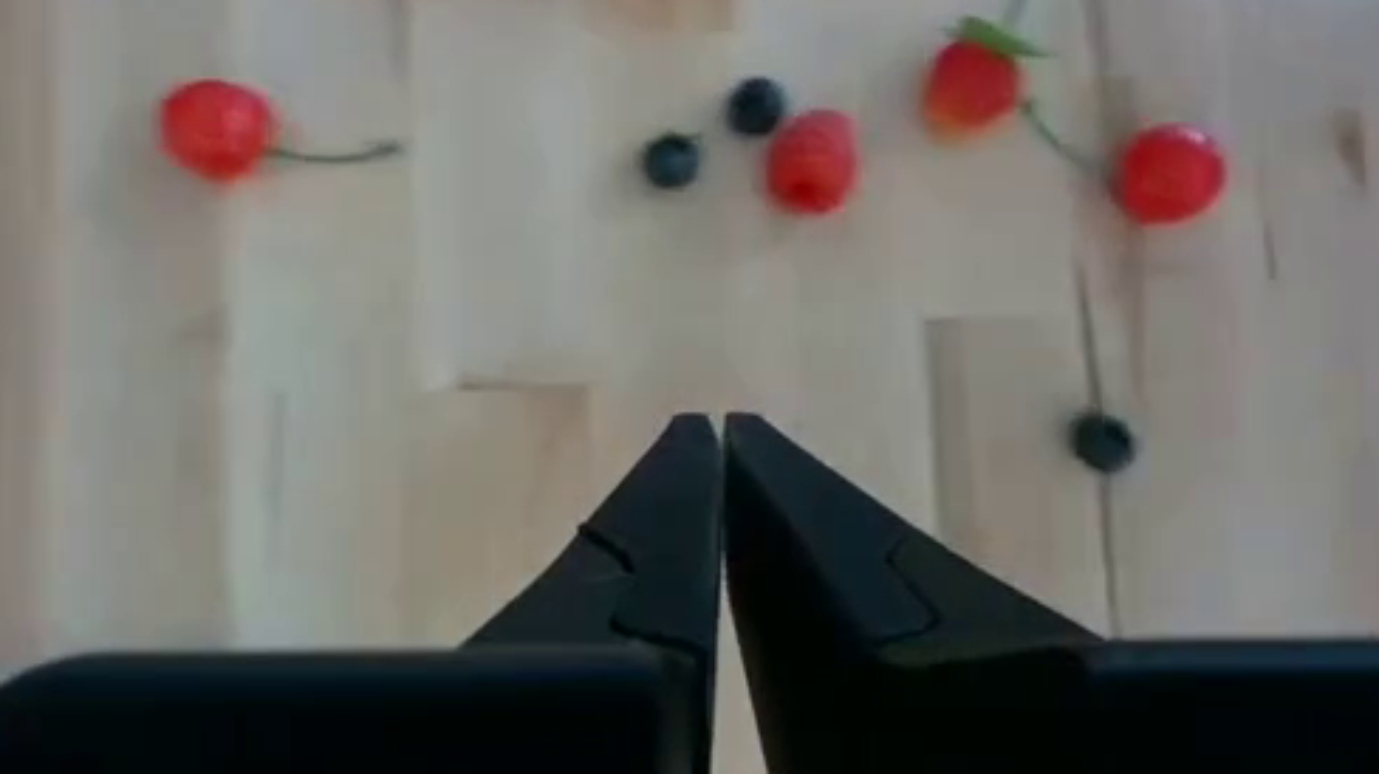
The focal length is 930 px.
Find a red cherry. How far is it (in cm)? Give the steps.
Pixel: (1171, 168)
Opposite edges: (1171, 125), (1171, 221)
Size in the image = 221 − 125 = 96 px
Actual size ≈ 2.5 cm
Distance = focal length × actual size / size in the image = 930 × 2.5 / 96 = 24.2 cm
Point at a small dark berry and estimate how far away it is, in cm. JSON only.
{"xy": [755, 103], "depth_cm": 23.8}
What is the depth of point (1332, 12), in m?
0.260
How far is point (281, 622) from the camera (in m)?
0.222
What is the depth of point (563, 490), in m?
0.231
